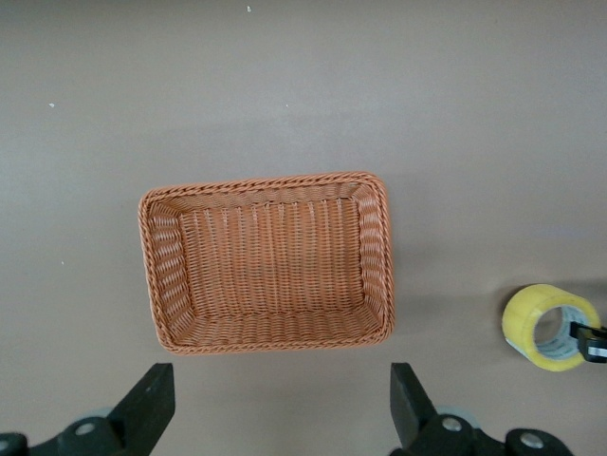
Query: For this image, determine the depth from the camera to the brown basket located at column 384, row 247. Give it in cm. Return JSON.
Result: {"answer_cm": 49.5}
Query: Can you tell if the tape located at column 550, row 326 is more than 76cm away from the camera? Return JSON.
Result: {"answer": false}
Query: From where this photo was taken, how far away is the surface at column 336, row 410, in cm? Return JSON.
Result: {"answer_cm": 60.1}
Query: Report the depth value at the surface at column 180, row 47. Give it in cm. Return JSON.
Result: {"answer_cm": 53.4}
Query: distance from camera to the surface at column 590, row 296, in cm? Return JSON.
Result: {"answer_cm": 56.3}
